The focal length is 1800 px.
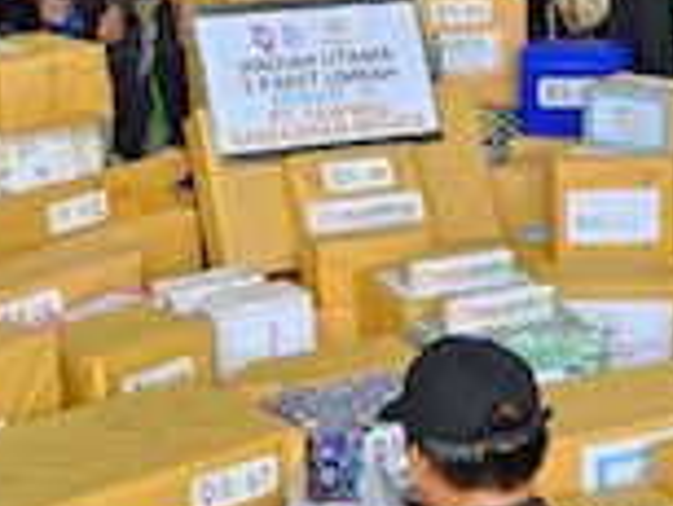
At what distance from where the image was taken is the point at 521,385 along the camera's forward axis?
167 centimetres

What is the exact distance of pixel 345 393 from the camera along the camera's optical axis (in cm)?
260

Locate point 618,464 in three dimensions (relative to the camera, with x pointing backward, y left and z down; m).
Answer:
(-2.52, -0.40, 0.30)

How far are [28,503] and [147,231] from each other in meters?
1.11

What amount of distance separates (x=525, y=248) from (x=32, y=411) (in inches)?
44.5

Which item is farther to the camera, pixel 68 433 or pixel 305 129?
pixel 305 129

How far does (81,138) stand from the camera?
10.5 ft

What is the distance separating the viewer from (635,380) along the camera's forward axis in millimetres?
2699

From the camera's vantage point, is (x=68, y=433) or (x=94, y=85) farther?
(x=94, y=85)

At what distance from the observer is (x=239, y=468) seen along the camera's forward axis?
2288mm

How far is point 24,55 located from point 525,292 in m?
0.97

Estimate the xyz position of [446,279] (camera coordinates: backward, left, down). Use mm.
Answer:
(-3028, -186, 45)

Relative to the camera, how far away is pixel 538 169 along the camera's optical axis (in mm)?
3471

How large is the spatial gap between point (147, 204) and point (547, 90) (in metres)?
0.89

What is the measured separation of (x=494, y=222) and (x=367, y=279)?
364 mm

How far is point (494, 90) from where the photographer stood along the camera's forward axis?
3.73 metres

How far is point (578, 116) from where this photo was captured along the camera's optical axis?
12.0 feet

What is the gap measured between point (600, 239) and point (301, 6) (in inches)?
27.9

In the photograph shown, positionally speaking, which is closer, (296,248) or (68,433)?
(68,433)

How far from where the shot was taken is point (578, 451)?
2.48 m

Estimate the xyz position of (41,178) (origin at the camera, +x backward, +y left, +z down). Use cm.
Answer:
(-315, 51, -13)
